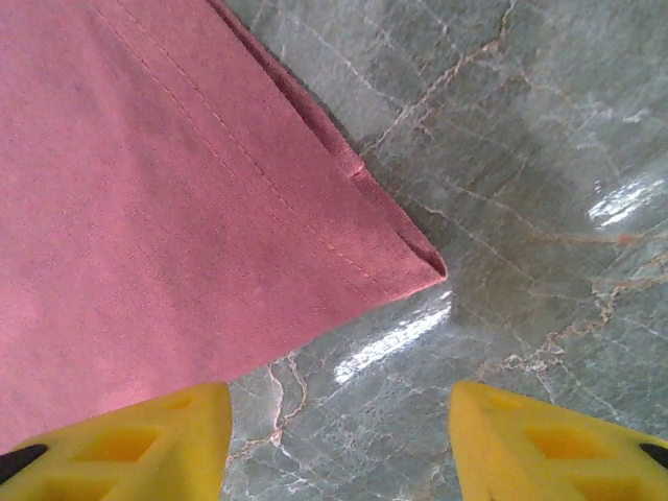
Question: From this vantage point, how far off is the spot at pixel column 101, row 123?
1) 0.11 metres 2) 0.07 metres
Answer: 1

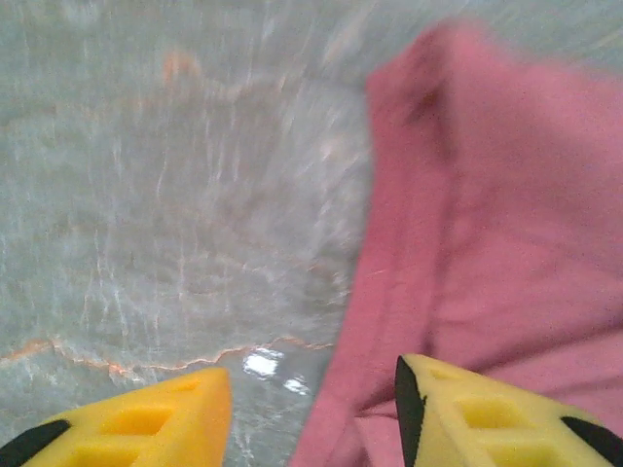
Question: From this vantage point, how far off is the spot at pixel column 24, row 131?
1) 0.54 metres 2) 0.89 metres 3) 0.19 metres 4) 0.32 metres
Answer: 3

